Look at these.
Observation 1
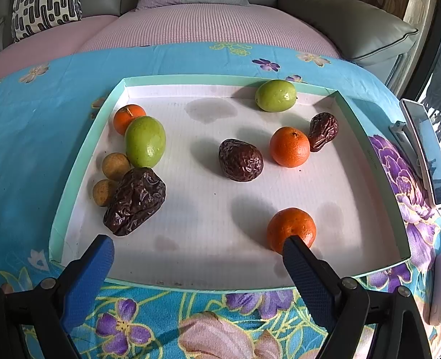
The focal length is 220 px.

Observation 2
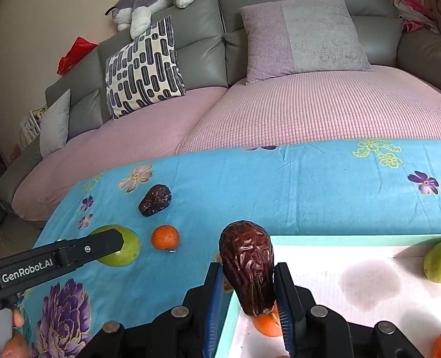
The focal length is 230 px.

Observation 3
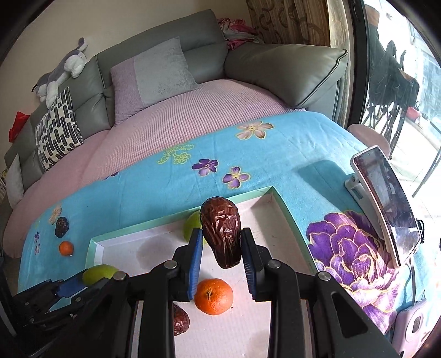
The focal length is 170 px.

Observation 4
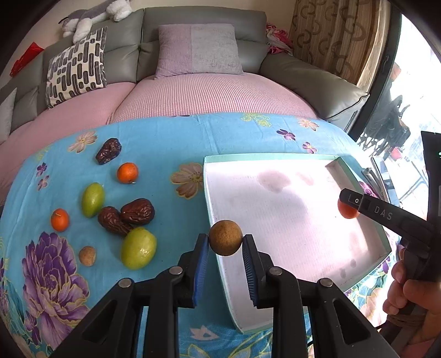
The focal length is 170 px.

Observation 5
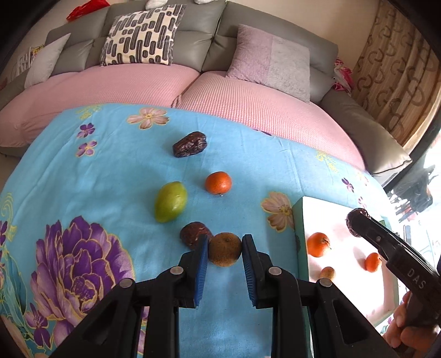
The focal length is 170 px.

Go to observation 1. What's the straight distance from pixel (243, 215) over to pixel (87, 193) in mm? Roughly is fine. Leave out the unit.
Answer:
141
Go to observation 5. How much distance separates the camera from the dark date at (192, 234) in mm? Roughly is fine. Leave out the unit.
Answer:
163
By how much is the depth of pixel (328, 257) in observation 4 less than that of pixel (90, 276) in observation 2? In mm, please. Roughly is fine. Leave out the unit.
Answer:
85
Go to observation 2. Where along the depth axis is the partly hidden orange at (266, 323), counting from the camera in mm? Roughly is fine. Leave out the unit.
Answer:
141
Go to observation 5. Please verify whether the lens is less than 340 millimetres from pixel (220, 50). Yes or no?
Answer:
No.
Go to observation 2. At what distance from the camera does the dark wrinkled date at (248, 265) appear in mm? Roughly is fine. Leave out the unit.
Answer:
107
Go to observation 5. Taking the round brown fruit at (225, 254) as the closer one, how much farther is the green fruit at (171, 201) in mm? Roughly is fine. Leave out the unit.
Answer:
71
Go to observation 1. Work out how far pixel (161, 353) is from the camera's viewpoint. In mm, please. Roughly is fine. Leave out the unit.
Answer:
111
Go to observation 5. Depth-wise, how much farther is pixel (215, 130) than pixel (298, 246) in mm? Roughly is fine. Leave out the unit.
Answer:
111
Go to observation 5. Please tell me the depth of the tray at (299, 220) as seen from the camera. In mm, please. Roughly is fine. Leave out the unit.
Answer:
221
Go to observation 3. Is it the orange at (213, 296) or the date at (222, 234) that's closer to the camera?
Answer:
date
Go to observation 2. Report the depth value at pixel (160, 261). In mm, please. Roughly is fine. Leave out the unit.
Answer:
263
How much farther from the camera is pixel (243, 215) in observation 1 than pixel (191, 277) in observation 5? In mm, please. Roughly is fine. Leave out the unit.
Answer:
104
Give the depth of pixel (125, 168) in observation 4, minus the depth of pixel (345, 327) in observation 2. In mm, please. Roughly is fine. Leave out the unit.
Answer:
164
